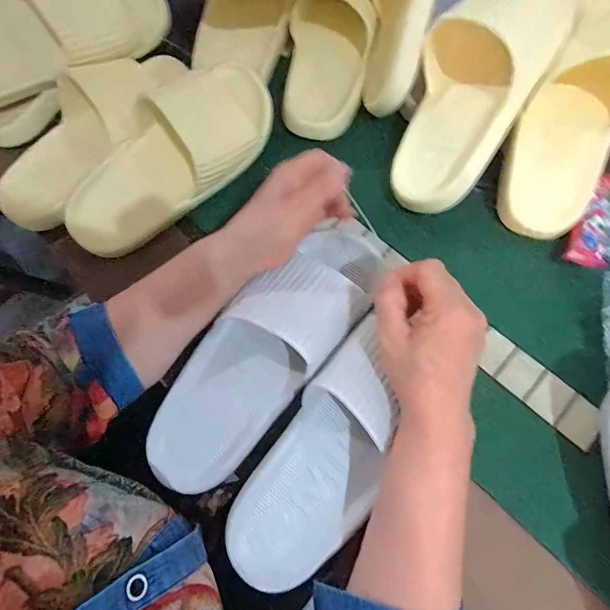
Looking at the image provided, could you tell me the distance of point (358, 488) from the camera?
0.966ft

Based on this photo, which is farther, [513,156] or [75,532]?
[513,156]

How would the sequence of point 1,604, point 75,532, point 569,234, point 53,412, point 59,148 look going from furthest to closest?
point 59,148
point 569,234
point 53,412
point 75,532
point 1,604

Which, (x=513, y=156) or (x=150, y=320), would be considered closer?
(x=150, y=320)

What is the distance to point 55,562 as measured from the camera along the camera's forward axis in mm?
205

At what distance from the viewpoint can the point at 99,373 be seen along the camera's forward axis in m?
0.29

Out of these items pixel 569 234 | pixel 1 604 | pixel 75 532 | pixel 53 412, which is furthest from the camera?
pixel 569 234

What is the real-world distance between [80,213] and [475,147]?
0.40m

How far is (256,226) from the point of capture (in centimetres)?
26.8

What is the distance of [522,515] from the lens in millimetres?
301

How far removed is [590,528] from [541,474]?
4.8 cm

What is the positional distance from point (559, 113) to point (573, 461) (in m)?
0.32

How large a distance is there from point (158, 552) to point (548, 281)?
40.4 cm

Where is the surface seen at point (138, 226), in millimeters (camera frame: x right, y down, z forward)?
(-177, -84, 377)

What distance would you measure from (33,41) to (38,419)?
1.477 ft

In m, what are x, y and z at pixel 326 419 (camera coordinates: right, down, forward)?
(0.018, 0.097, 0.298)

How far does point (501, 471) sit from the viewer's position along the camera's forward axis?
12.21 inches

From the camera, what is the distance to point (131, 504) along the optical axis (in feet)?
0.82

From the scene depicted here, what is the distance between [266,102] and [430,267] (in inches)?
10.66

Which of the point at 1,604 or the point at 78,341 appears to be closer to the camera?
the point at 1,604

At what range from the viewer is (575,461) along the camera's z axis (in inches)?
11.82

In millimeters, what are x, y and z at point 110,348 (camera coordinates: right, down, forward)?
(-162, 36, 294)

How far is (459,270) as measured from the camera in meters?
0.38
